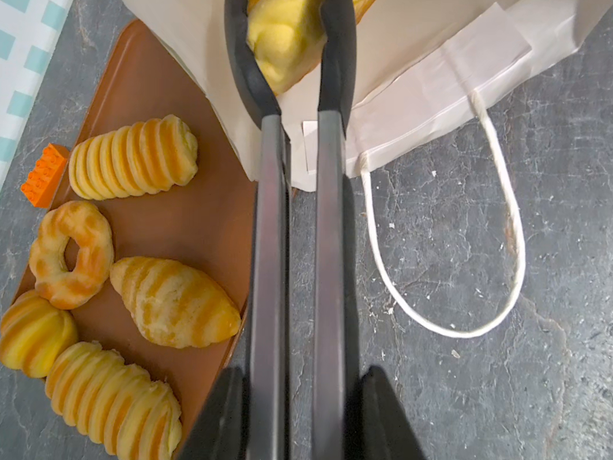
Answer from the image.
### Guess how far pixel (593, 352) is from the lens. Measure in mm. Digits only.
284

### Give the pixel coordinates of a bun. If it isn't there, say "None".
(35, 333)

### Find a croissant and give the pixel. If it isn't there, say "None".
(173, 300)

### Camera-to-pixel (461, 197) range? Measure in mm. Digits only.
311

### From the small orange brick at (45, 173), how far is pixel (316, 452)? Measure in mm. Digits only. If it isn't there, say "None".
474

